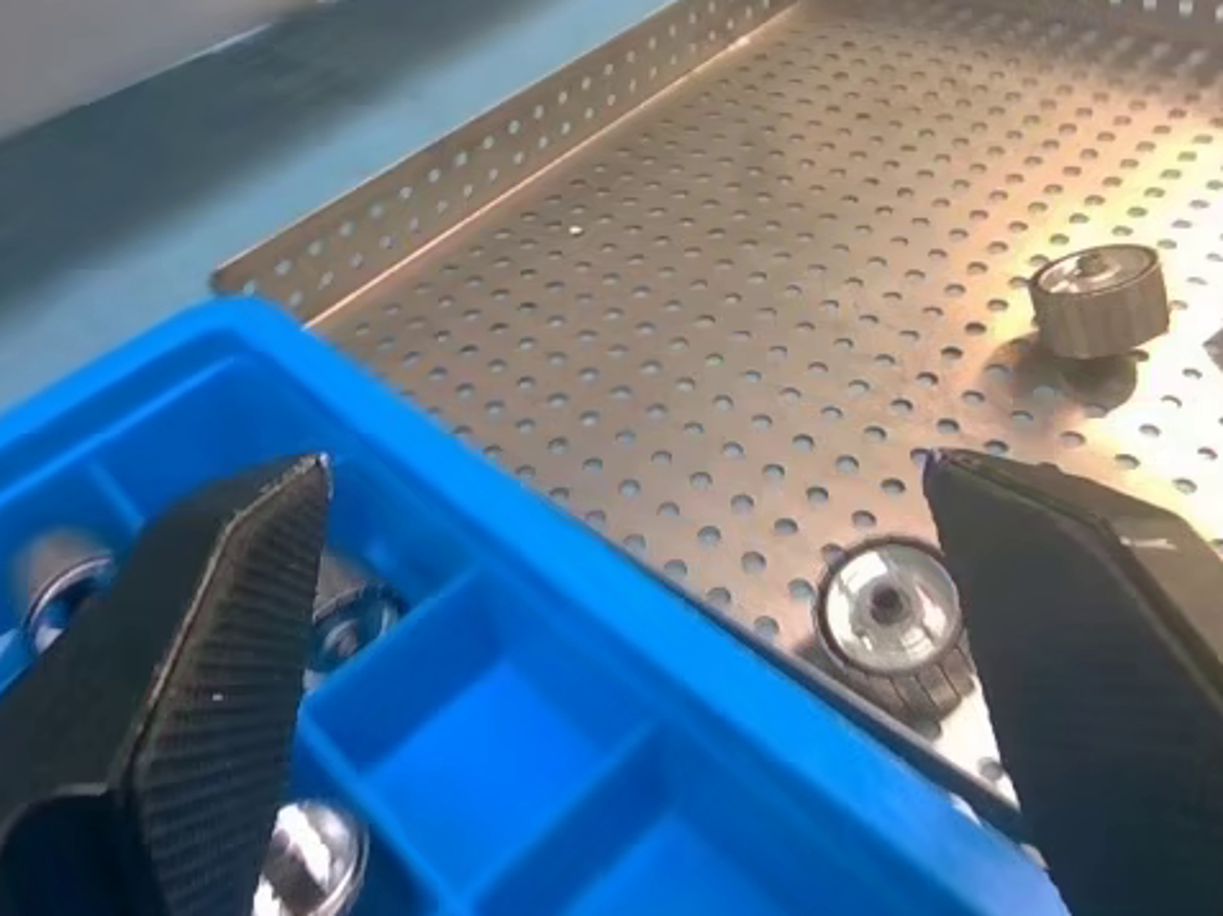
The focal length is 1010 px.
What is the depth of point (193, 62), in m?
0.59
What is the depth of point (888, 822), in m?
0.15
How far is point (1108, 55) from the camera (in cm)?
42.8
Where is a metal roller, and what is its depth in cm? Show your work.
Pixel: (1098, 296)
Edge pixels: (1089, 251), (1112, 356)
Size in pixels = sqrt((1112 - 1089)^2 + (356 - 251)^2) = 107 px
Real size: about 3.3 cm
Distance from the camera = focal length * real size / size in pixels = 1010 * 3.3 / 107 = 31.1 cm
